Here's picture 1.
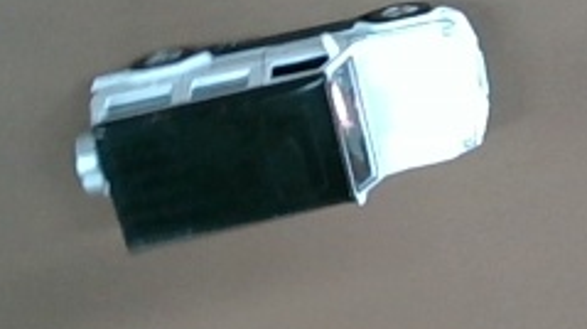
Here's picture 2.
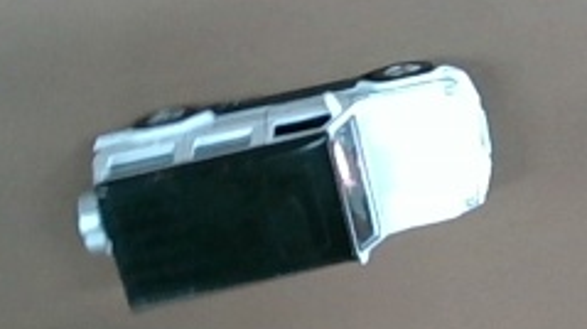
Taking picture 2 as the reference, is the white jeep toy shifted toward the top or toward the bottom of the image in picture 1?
Toward the top.

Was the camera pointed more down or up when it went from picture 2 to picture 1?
Down.

